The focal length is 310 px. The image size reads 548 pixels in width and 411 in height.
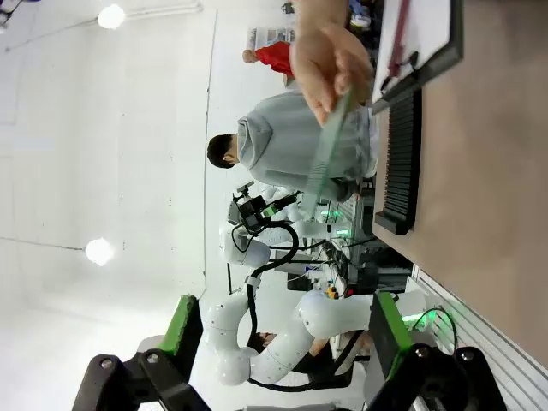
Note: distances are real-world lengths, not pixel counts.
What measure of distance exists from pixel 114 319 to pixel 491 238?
470.5cm

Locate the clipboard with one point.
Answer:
[424,38]

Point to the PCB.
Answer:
(330, 148)

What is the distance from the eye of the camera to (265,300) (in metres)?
4.95

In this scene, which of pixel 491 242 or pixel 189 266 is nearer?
pixel 491 242

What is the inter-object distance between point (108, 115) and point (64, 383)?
14.060ft

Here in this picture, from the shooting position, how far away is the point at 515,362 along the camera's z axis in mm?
432

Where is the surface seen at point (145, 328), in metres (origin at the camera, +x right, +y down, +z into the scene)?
(-1.819, 1.651, 3.868)

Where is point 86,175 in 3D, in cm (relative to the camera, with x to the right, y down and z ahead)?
(-343.3, -66.0, 487.3)

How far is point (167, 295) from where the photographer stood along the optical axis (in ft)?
16.34

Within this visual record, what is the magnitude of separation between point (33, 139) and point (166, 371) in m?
5.59

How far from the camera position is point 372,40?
3.25 m

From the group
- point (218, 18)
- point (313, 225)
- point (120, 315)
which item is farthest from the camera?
point (218, 18)

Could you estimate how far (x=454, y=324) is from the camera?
2.312ft

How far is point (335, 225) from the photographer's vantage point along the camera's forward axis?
1.99m

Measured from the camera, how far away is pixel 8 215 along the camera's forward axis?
11.445 ft

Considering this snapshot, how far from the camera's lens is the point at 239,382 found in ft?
2.84

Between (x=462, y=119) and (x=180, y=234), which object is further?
(x=180, y=234)

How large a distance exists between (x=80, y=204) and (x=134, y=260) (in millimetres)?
1513
